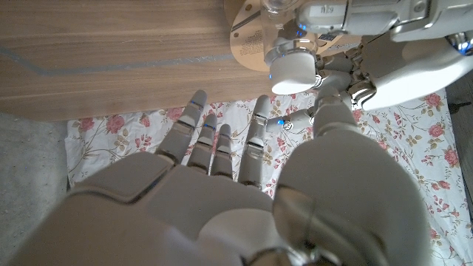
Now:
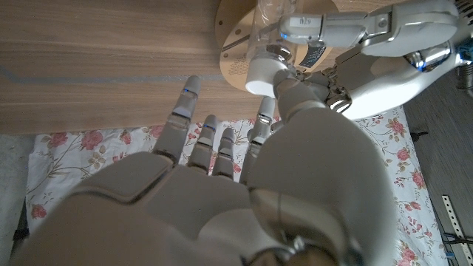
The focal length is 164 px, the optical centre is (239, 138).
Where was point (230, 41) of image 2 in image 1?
[241, 18]
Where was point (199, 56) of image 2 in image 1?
[208, 35]
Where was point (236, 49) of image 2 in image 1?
[247, 28]
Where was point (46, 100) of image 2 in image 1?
[70, 90]
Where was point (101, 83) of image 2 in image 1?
[116, 70]
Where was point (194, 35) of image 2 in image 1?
[201, 13]
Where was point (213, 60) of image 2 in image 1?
[223, 38]
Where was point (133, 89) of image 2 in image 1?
[146, 74]
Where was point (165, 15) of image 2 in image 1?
out of view
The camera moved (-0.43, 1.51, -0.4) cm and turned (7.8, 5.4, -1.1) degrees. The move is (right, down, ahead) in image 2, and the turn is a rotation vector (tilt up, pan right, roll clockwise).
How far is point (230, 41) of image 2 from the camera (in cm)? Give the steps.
Same point in image 1: (241, 18)
Lens distortion: small, but non-square pixels can throw off triangulation
Estimated depth ≈ 23.4 cm
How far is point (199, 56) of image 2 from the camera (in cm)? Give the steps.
Same point in image 1: (208, 35)
Lens distortion: small, but non-square pixels can throw off triangulation
Estimated depth ≈ 33.5 cm
